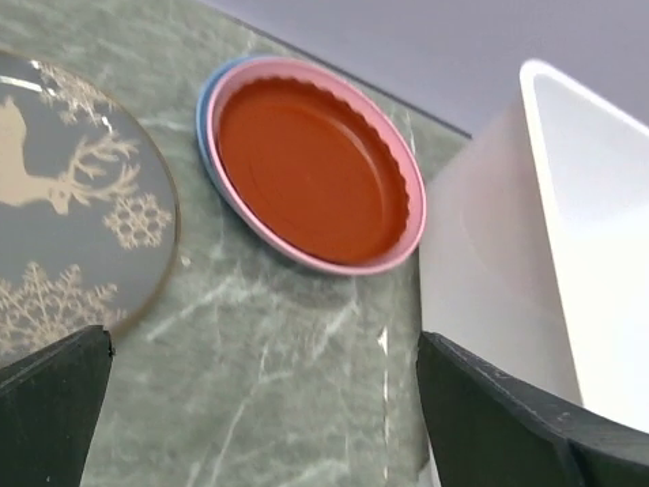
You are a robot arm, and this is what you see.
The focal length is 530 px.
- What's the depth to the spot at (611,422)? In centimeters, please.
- 9 centimeters
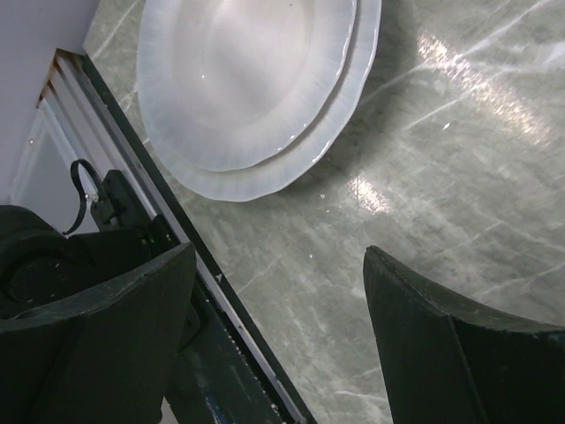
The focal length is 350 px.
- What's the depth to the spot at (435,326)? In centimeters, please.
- 7 centimeters
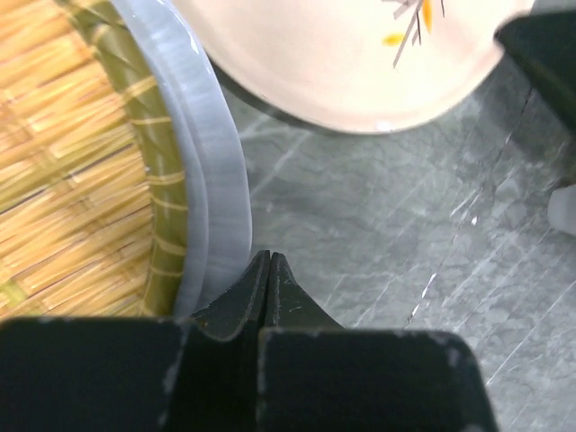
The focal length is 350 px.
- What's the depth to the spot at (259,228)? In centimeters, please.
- 17 centimeters
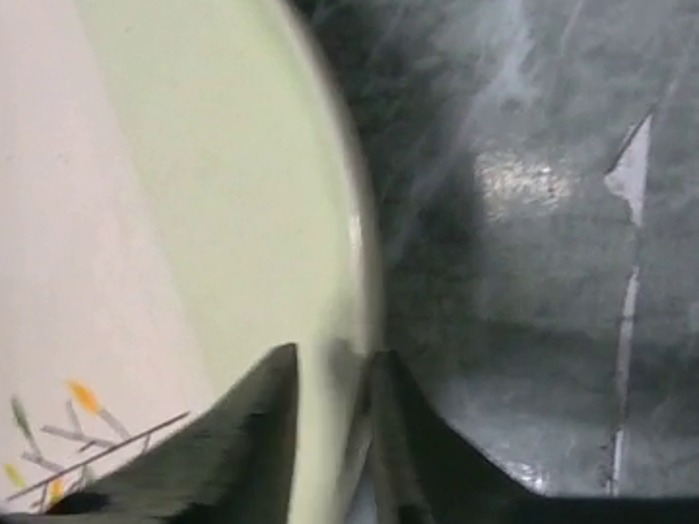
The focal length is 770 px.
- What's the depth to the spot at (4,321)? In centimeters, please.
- 24 centimeters
